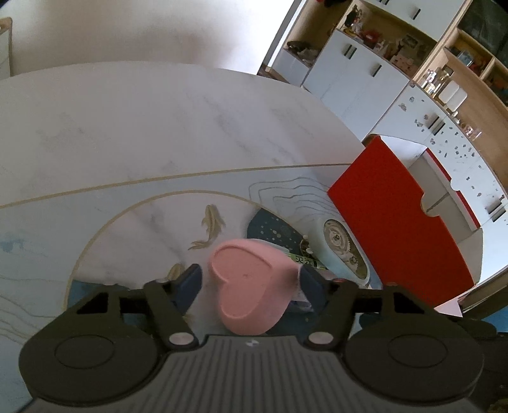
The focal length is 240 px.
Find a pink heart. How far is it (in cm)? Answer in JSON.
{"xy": [251, 283], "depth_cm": 14.4}
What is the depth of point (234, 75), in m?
0.425
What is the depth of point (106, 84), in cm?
27.0
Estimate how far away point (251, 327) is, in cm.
13.7
